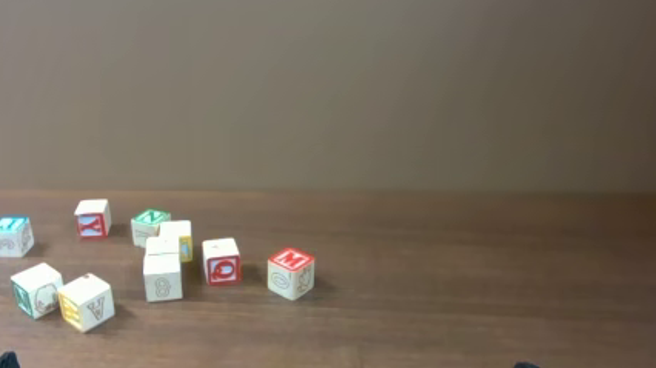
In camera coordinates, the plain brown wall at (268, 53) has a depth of 56.3 cm.
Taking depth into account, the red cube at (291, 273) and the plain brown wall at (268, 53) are 27.0 cm apart.
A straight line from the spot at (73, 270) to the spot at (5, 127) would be 25.0 cm long.
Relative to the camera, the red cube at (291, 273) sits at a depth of 41.2 cm.
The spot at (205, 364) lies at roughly 34.2 cm from the camera.
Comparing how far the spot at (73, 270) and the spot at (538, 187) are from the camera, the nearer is the spot at (73, 270).
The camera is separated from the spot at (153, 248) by 42.5 cm.
